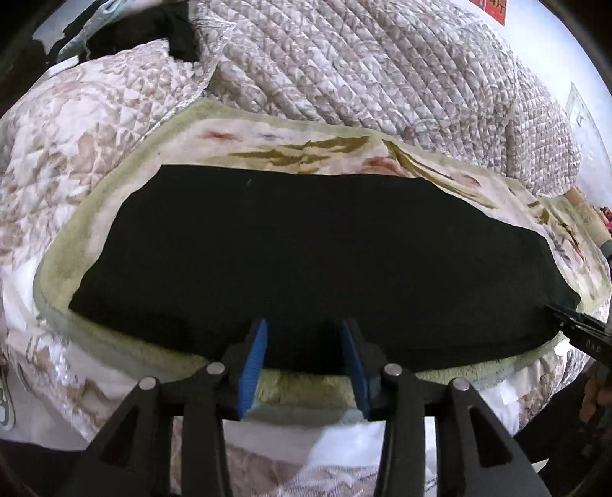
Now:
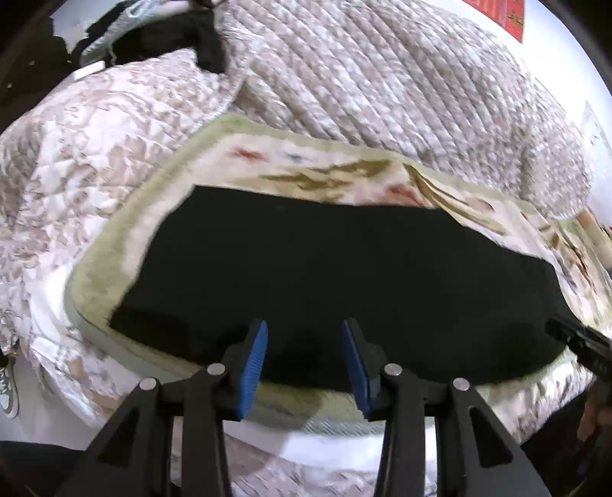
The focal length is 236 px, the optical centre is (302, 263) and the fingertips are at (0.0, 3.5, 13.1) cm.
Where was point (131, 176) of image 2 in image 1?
[101, 163]
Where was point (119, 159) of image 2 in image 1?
[89, 147]
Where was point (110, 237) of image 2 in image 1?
[78, 223]
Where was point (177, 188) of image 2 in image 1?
[145, 170]
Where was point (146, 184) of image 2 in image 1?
[116, 169]
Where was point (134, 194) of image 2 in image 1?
[103, 180]
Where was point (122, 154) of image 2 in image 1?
[92, 142]
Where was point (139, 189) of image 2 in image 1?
[109, 175]
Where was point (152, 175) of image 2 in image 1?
[122, 161]
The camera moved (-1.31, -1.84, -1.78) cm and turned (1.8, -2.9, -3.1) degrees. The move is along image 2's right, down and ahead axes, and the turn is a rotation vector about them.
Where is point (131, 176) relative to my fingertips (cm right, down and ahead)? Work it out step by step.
Same point in image 1: (101, 163)
Lens distortion: too large to triangulate
Depth ≈ 20.9 cm
Right of the camera ≈ -20.0 cm
Down from the camera ≈ -10.1 cm
Offset = (right, down, depth) − fingertips = (-20.0, -10.1, 20.9) − (0.0, 3.5, 13.1) = (-20.0, -13.6, 7.8) cm
Between the fingers? no
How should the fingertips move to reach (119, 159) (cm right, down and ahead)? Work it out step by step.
Same point in image 1: (89, 147)
Lens distortion: too large to triangulate
Depth ≈ 18.4 cm
Right of the camera ≈ -20.3 cm
Down from the camera ≈ -11.4 cm
Offset = (right, down, depth) − fingertips = (-20.3, -11.4, 18.4) − (0.0, 3.5, 13.1) = (-20.3, -14.9, 5.3) cm
Between the fingers? no
